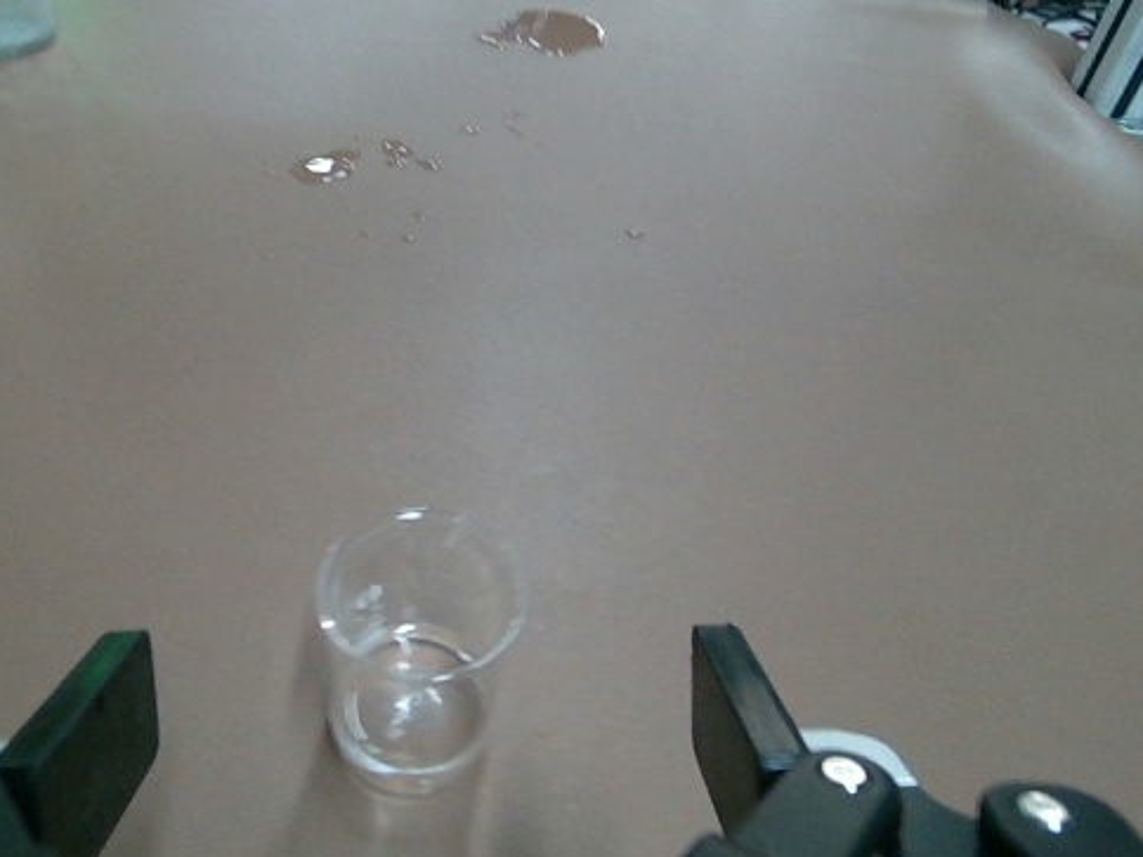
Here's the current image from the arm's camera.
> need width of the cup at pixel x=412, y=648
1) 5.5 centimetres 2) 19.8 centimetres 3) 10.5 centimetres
1
